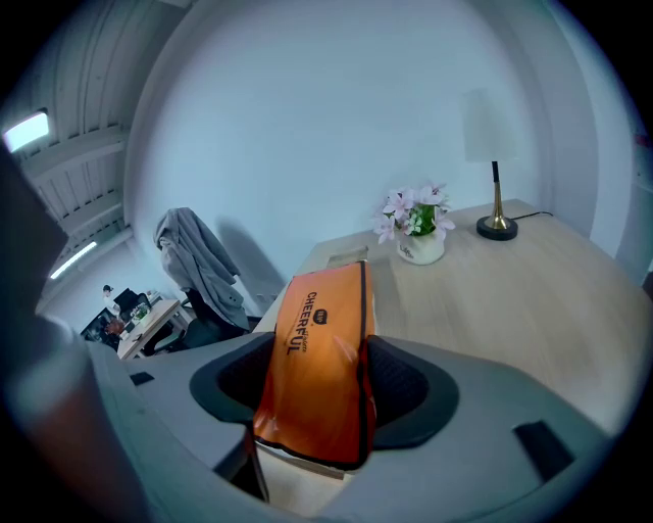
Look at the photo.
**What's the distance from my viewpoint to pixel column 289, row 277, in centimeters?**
Approx. 101.4 cm

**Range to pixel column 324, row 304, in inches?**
Approx. 4.1 in

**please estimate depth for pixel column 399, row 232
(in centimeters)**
Approx. 31.5 cm

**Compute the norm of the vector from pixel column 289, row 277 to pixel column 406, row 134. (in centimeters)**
Approx. 98.6 cm

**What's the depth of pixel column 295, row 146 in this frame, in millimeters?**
Approx. 589 mm

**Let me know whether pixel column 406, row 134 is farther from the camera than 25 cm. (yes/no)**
Yes

